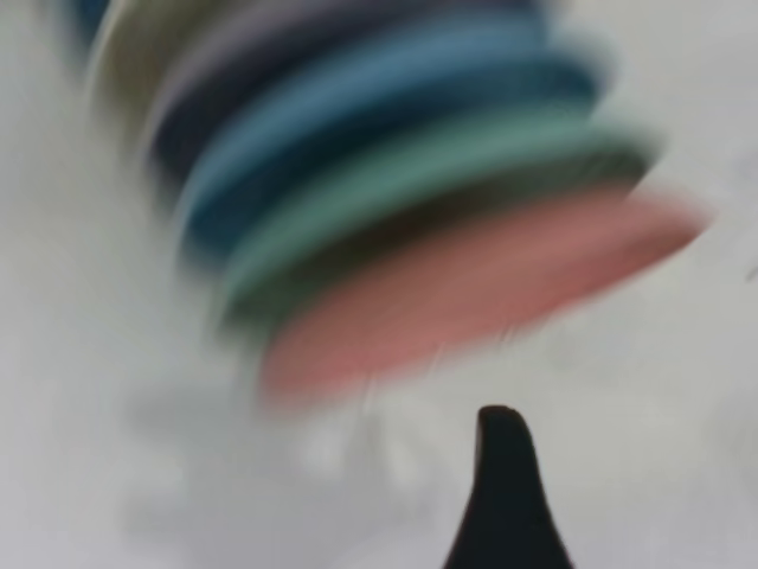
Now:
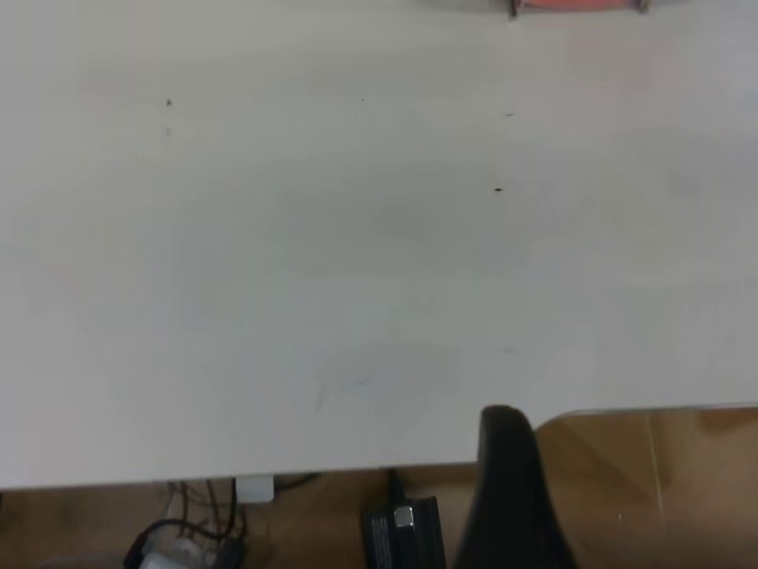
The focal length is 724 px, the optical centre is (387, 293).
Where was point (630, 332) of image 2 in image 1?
out of view
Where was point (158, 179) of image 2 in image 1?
out of view
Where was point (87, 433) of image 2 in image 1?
out of view
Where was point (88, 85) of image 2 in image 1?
out of view
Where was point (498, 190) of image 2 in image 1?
out of view
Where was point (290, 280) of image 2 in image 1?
out of view
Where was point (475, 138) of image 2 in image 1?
out of view
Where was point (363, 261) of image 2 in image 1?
out of view
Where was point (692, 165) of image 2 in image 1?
out of view
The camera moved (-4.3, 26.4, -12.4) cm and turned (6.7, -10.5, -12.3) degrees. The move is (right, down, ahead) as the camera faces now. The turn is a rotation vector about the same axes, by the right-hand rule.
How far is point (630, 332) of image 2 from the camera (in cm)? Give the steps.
Match in image 1: out of view, so can't triangulate
Depth by eye ≈ 37.4 cm
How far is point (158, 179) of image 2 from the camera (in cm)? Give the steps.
Match in image 1: out of view, so can't triangulate
Depth by eye ≈ 40.3 cm
